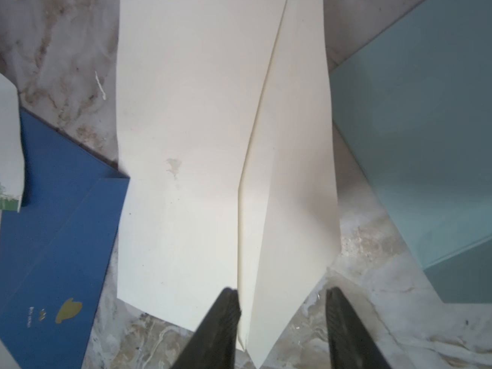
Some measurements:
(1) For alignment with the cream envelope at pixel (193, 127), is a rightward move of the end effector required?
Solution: no
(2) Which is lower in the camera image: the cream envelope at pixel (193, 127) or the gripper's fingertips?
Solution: the gripper's fingertips
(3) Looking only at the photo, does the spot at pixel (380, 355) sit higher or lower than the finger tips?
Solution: lower
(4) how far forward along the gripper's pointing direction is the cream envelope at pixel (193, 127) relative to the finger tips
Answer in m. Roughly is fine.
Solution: 0.08 metres
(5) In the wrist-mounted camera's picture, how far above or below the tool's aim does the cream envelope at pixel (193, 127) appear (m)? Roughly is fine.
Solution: up by 0.03 metres
